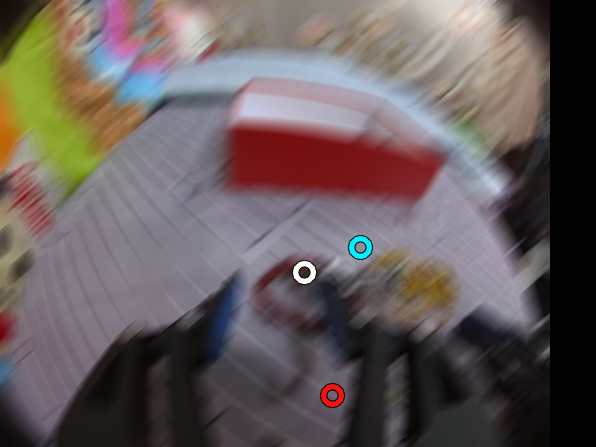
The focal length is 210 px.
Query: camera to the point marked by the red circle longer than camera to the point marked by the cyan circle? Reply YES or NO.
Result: NO
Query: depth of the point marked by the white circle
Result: 139 mm
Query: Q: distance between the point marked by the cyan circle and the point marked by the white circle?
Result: 59 mm
